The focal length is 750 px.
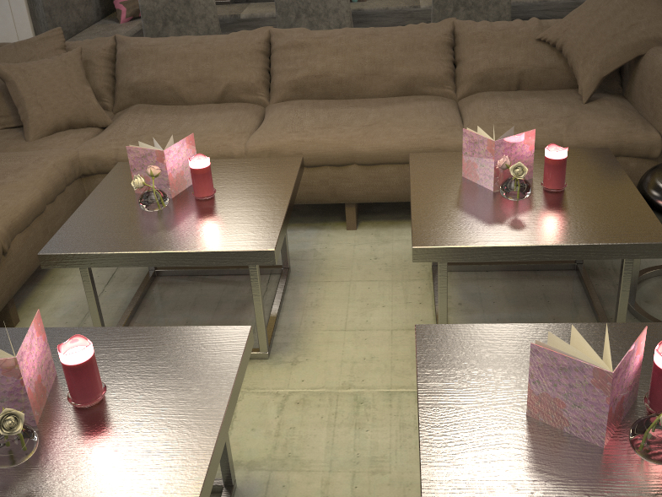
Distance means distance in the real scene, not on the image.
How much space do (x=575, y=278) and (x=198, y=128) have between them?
1511 mm

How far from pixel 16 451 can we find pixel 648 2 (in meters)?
2.55

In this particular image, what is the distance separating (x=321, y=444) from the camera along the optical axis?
1919 mm

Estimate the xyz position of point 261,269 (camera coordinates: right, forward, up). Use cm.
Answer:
(-25, 267, -7)

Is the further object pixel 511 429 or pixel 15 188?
pixel 15 188

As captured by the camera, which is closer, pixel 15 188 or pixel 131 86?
pixel 15 188

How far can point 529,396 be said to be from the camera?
1342 mm

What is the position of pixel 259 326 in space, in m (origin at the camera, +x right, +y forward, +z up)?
(-0.21, 2.19, -0.22)

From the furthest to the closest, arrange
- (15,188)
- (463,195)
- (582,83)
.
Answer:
(582,83) → (15,188) → (463,195)

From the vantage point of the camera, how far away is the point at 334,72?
3048mm

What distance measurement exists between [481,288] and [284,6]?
1.92m

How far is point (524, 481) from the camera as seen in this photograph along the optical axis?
1.23 m

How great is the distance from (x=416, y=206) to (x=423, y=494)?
41.9 inches

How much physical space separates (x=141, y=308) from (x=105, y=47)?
1.33 meters

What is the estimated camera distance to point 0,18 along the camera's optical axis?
157 inches

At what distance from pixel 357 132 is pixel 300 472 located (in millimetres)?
1354

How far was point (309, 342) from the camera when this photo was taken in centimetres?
230

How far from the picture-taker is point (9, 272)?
2.35 m

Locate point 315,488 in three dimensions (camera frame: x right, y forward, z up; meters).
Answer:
(-0.04, 1.79, -0.57)

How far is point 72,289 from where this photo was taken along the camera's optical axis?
2.67 metres

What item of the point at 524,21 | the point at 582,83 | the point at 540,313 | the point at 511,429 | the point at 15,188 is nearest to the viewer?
the point at 511,429

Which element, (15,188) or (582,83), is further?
(582,83)

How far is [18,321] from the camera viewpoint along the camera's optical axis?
251cm
